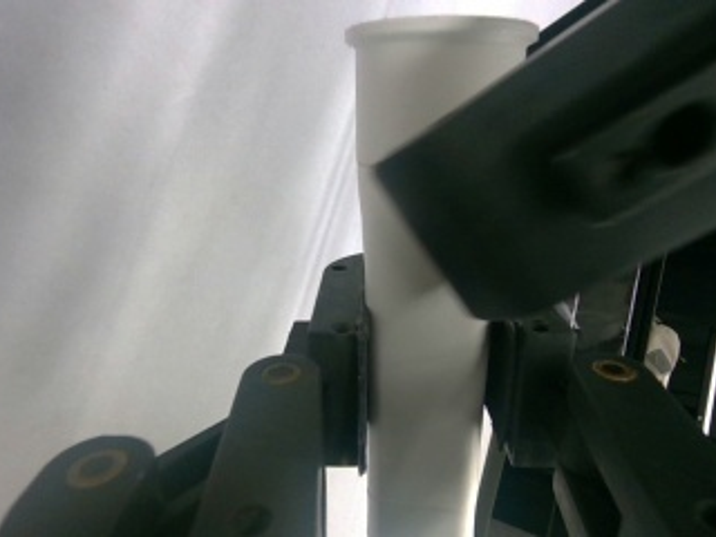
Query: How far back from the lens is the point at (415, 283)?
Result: around 0.07 meters
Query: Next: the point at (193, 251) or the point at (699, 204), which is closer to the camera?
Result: the point at (699, 204)
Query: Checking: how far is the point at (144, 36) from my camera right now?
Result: around 0.11 meters
